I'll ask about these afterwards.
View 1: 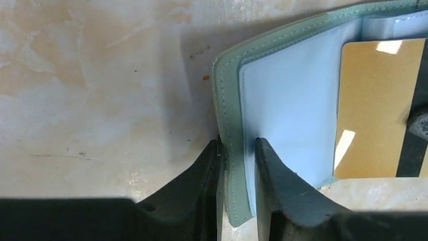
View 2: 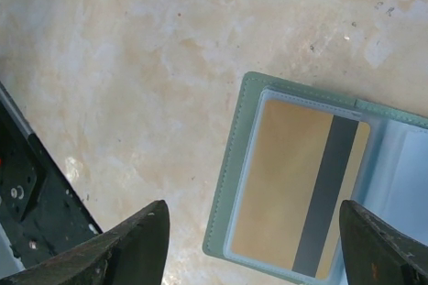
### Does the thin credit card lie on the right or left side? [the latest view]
Right

